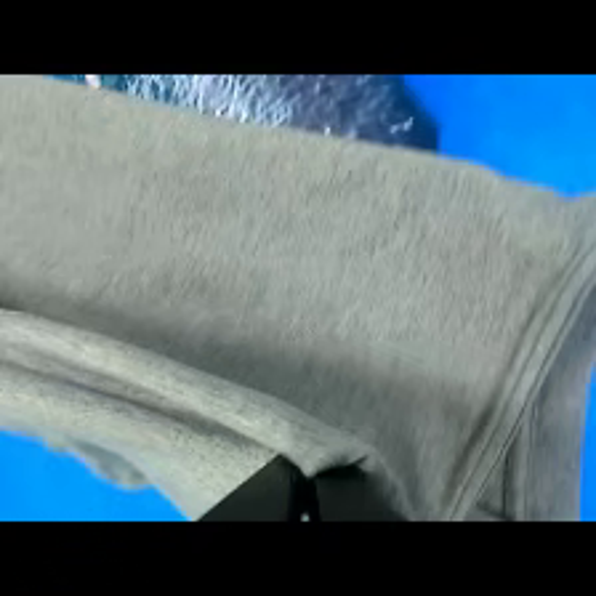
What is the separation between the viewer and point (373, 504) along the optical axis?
0.402 feet

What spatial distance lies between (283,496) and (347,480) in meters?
0.017

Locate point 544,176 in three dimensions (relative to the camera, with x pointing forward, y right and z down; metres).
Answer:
(0.285, 0.133, -0.072)

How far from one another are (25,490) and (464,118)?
0.307 metres

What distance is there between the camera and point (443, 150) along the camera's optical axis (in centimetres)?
30.0

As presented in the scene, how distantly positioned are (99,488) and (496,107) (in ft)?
0.921

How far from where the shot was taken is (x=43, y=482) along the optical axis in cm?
34.3

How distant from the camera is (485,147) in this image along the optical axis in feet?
0.966

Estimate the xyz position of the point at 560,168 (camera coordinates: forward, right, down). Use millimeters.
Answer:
(284, 139, -75)

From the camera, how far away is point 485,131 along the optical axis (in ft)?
0.969

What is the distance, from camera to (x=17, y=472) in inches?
13.71

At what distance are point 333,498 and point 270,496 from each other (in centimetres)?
1.3

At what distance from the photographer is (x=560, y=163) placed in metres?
0.284

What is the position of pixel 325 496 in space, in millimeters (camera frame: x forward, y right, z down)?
(130, 14, 35)

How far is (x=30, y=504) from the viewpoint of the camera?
344 millimetres

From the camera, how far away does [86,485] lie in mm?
334
